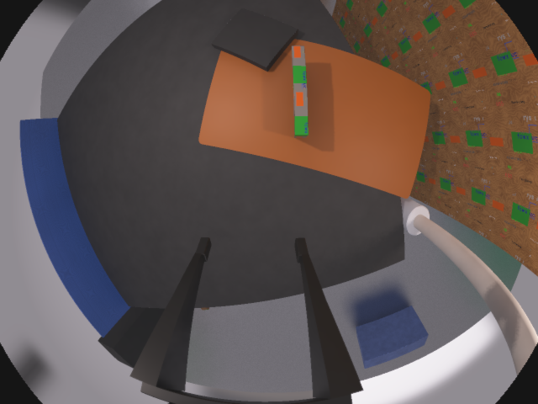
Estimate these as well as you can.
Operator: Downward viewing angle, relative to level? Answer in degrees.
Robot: 73
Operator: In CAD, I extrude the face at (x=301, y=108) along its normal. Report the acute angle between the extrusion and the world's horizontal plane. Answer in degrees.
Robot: 90
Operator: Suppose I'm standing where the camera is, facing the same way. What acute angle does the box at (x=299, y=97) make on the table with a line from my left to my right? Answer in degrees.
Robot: 89
